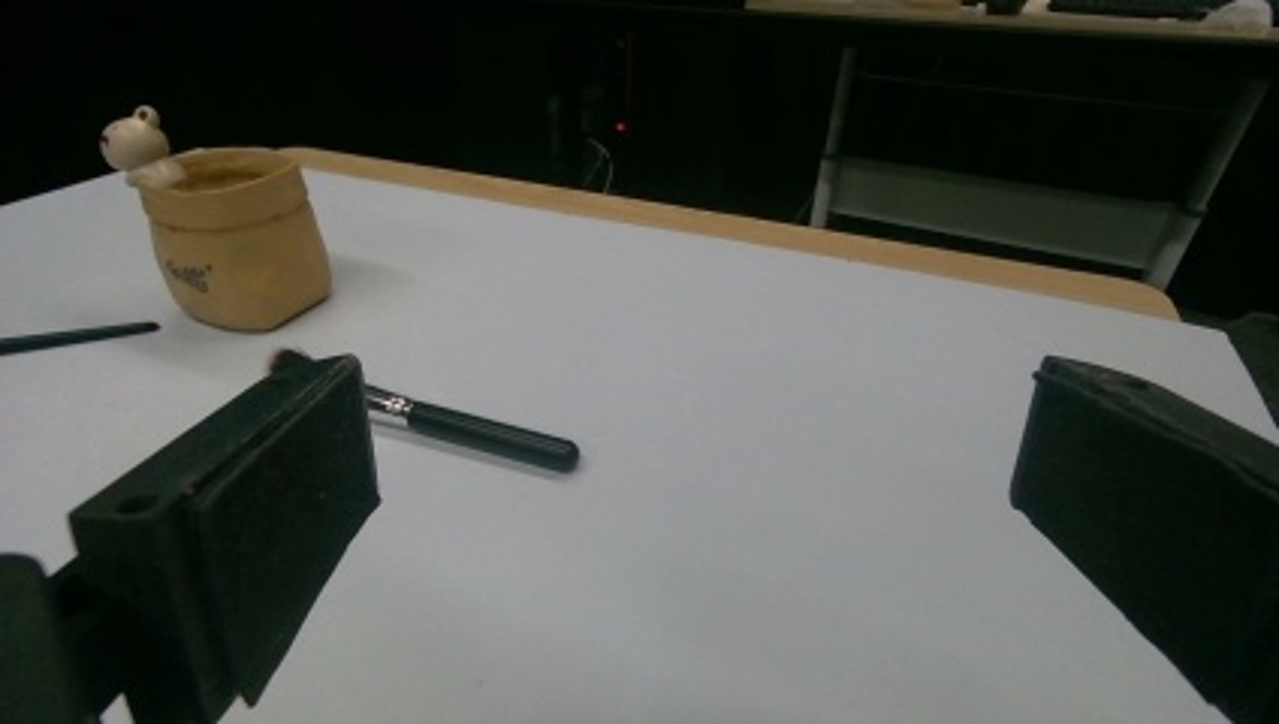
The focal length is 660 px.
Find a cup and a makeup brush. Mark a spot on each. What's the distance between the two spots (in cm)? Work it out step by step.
Cup: at (242, 257), depth ~ 32.0 cm
Makeup brush: at (432, 420), depth ~ 26.4 cm
Difference across the image ~ 13.5 cm
Depth difference = 32.0 - 26.4 = 5.6 cm
Straight-line distance = sqrt(difference across the image**2 + depth difference**2) = sqrt(13.5**2 + 5.6**2) = 14.6 cm
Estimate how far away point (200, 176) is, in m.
0.342
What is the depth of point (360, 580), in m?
0.213
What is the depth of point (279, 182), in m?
0.320
